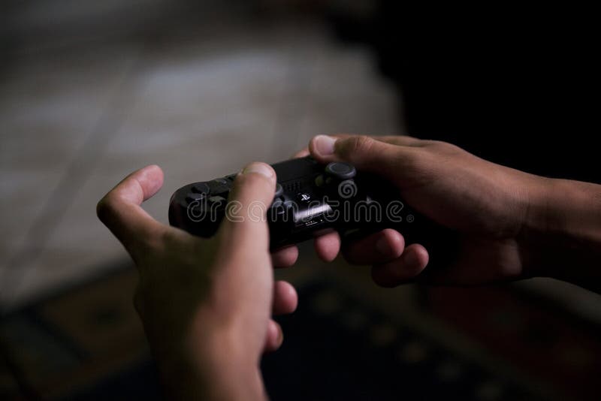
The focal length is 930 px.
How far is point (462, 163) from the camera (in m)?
0.538
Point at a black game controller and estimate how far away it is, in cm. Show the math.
Position in the image: (306, 206)
Endpoints: (171, 201), (439, 226)
Apparent size = √((439 − 171)² + (226 − 201)²) = 269 px
True size ≈ 14.5 cm
Depth = focal length × true size / apparent size = 930 × 14.5 / 269 = 50.1 cm
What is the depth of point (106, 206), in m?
0.464
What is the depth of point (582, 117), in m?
0.716
